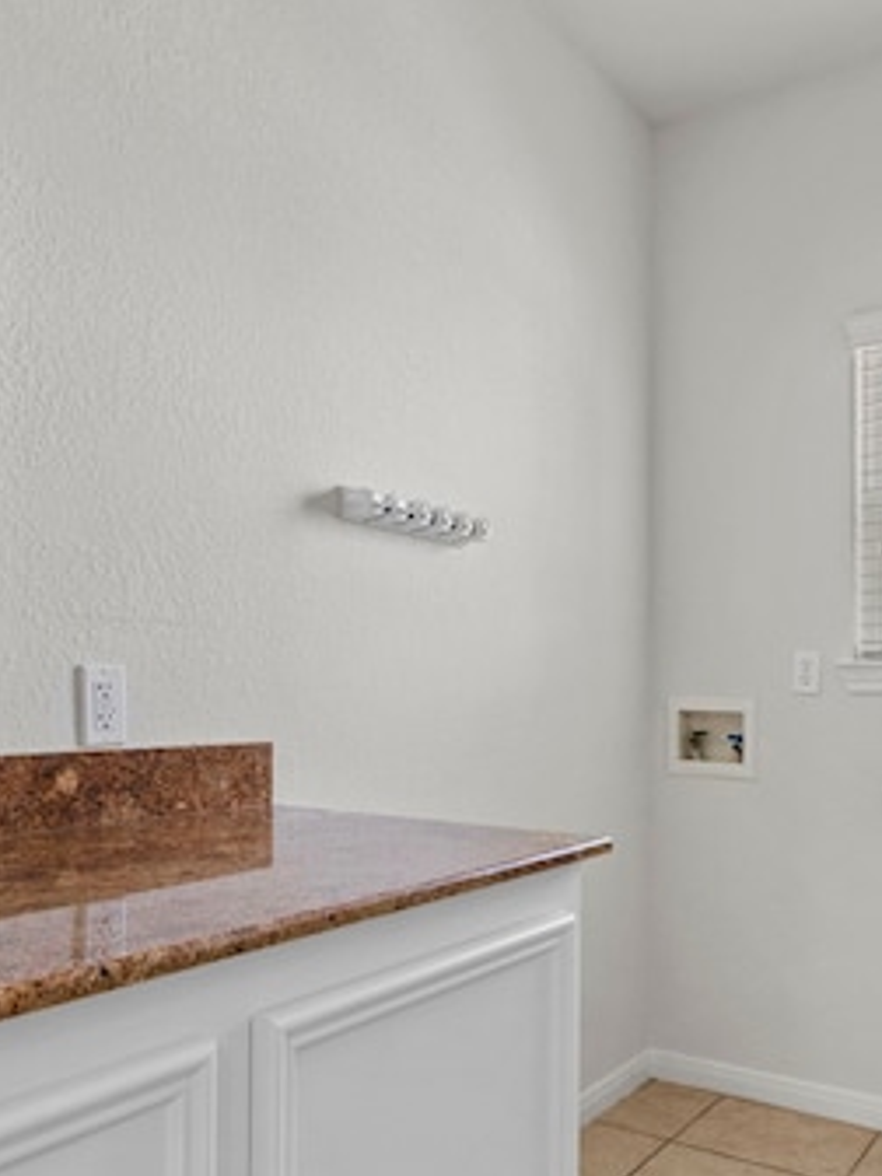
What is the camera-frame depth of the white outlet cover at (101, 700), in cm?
147.2
